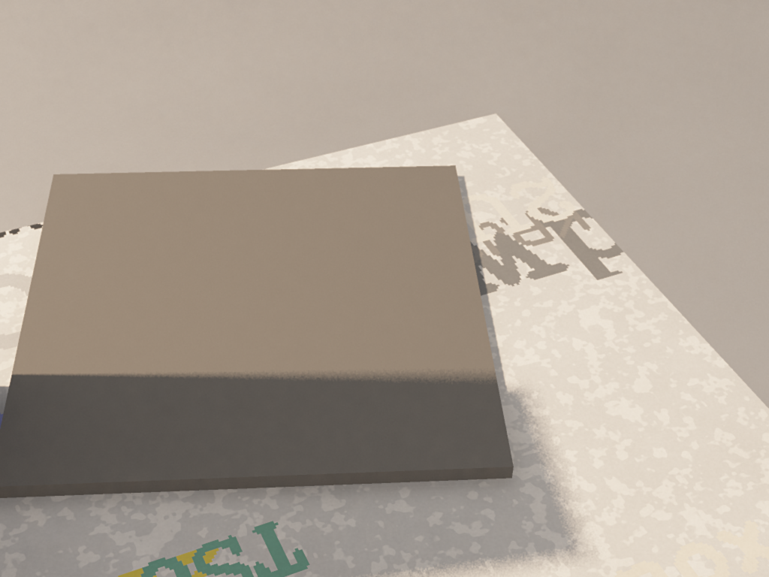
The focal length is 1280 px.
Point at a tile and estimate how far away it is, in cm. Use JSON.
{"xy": [252, 336], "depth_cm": 29.6}
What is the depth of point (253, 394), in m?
0.282
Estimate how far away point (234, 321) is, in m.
0.299
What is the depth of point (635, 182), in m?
0.354
